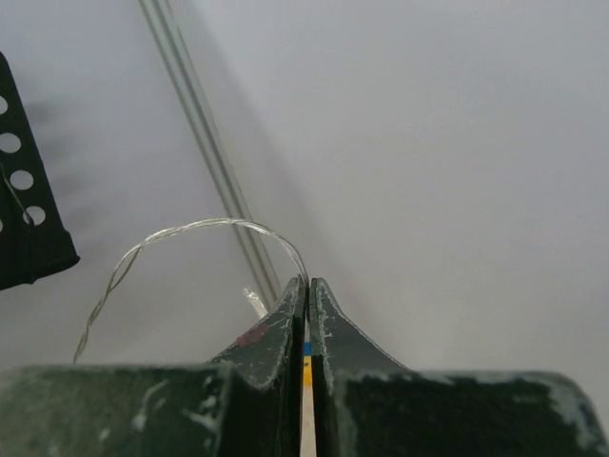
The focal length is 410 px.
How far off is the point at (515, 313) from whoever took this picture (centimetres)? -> Looks like 35.0 cm.
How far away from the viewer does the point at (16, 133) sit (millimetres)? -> That's 483 mm.
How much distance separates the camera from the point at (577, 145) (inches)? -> I'd estimate 9.7 in.
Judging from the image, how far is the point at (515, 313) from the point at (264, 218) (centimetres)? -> Straight line: 43.6 cm.
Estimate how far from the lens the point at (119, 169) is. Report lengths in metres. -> Somewhere near 0.621 m.
